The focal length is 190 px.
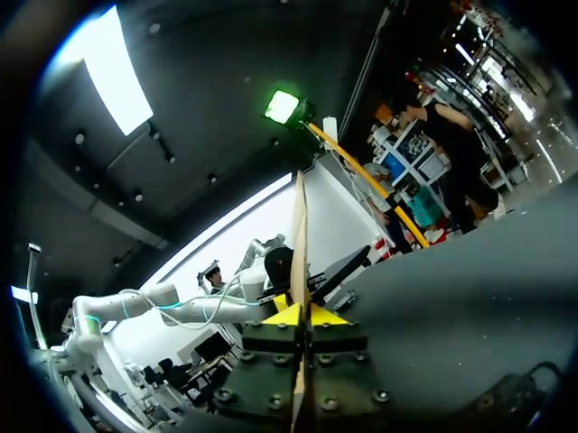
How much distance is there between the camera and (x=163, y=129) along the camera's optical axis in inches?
64.35

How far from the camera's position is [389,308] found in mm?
342

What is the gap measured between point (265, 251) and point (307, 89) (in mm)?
2699

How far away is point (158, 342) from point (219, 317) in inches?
155.45

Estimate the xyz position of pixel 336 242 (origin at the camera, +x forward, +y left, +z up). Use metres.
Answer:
(3.539, -0.645, -0.202)

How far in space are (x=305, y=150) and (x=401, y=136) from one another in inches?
89.33

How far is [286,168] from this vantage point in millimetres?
3793

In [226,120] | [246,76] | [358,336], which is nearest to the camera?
[358,336]

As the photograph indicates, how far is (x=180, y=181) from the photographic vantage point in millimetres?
2608

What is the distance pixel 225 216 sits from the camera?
304.9 cm

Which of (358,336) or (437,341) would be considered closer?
(358,336)

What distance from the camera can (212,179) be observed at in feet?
10.160

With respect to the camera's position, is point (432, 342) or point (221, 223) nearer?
point (432, 342)

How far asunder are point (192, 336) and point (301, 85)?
480.1cm

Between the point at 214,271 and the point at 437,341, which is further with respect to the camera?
the point at 214,271

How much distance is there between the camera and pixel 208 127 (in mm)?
2163

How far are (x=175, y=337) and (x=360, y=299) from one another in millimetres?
3910

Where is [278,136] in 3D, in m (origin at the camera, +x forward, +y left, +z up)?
(3.351, 0.462, 1.855)

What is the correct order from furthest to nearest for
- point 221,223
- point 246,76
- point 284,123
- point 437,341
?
1. point 221,223
2. point 246,76
3. point 284,123
4. point 437,341

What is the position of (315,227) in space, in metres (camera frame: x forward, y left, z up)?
(3.577, -0.253, 0.071)

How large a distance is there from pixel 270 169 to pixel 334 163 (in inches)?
52.71

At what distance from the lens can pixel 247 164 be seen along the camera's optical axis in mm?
3538

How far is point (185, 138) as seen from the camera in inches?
80.11
